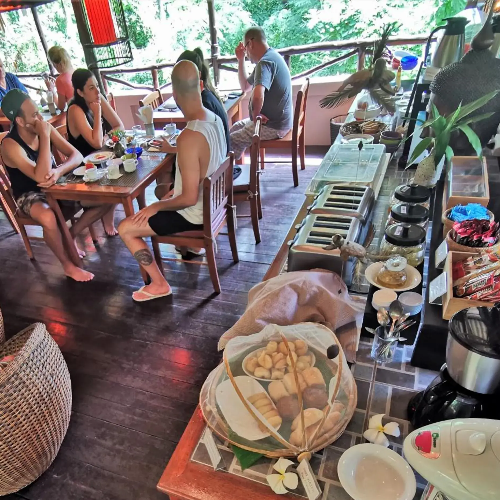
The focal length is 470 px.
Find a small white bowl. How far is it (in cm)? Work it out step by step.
Position in the image: (377, 477)
Opposite edges: (340, 456), (412, 497)
Size in pixels = sqrt((412 - 340)^2 + (497 - 456)^2) = 83 px
Actual size: about 17.8 cm
Depth = focal length * actual size / size in pixels = 470 * 17.8 / 83 = 100.8 cm
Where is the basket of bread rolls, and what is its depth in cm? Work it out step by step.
Position in the image: (280, 392)
Opposite edges: (203, 409), (353, 375)
Size in pixels = sqrt((353 - 203)^2 + (409 - 375)^2) = 154 px
Actual size: about 37.0 cm
Depth = focal length * actual size / size in pixels = 470 * 37.0 / 154 = 112.9 cm
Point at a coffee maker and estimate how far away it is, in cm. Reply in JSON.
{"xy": [494, 365], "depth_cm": 89.6}
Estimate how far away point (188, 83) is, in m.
2.091
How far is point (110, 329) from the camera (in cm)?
254.1
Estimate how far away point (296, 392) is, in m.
1.121
